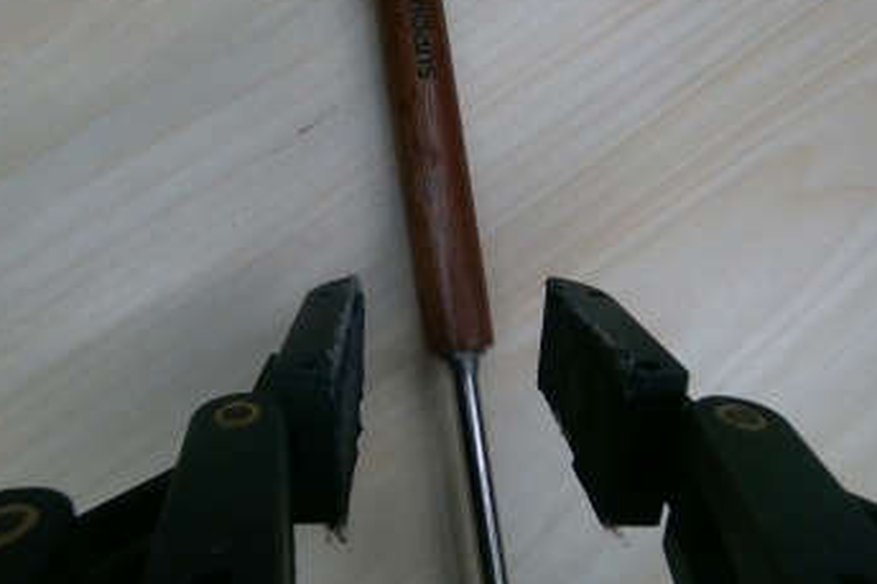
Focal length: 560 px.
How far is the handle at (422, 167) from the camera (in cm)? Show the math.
Physical size ≈ 1.8 cm
Opposite edges: (398, 171), (466, 161)
Size in the image = √((466 - 398)² + (171 - 161)²) = 69 px
Depth = focal length × physical size / size in the image = 560 × 1.8 / 69 = 14.6 cm
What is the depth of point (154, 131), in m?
0.145
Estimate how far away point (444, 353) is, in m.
0.139
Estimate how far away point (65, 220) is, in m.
0.142
